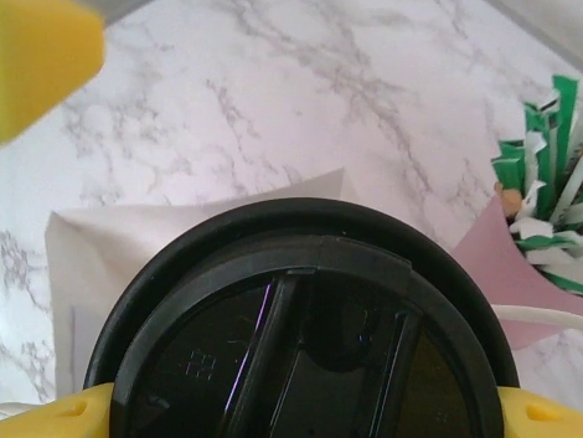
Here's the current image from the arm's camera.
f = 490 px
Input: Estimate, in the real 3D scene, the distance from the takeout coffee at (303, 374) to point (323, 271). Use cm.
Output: Around 1.7 centimetres, point to point.
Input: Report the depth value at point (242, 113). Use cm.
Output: I'd estimate 52.9 centimetres.
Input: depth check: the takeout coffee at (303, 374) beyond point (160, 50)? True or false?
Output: False.
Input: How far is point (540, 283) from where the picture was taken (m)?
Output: About 0.289 metres from the camera.
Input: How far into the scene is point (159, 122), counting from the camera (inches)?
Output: 20.7 inches from the camera.
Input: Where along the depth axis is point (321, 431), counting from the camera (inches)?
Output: The camera is 3.1 inches from point (321, 431).
